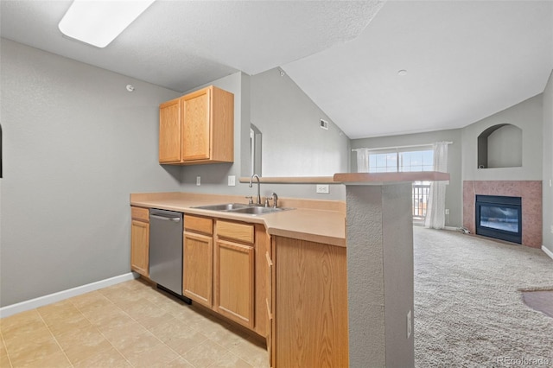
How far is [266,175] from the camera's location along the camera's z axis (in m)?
3.93

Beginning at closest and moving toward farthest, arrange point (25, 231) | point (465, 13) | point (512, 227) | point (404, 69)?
point (25, 231) < point (465, 13) < point (404, 69) < point (512, 227)

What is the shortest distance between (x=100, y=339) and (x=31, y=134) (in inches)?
74.5

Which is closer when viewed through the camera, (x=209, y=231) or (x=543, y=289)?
(x=209, y=231)

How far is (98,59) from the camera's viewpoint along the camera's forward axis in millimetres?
2443

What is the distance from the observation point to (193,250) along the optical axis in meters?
2.10

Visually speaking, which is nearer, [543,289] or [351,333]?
[351,333]

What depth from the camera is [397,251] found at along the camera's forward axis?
1038mm

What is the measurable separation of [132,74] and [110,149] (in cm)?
89

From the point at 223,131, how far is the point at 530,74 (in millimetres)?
4613

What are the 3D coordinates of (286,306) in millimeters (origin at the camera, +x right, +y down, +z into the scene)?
(52, 634, 1267)

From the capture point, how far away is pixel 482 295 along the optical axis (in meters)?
2.38

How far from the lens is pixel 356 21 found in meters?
1.91

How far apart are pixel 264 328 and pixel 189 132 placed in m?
2.09

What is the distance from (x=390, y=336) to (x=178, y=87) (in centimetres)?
341

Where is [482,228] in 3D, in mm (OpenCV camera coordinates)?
(4334, 936, 5137)

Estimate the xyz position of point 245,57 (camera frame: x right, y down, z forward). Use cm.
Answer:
(-31, -127, 245)

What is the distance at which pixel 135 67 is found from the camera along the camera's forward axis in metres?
2.63

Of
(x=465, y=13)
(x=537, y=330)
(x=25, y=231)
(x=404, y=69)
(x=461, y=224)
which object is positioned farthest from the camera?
(x=461, y=224)

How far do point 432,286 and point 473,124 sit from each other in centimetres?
463

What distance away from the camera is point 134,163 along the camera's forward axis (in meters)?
2.91

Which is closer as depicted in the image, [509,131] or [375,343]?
[375,343]

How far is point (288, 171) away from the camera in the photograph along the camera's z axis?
14.8ft
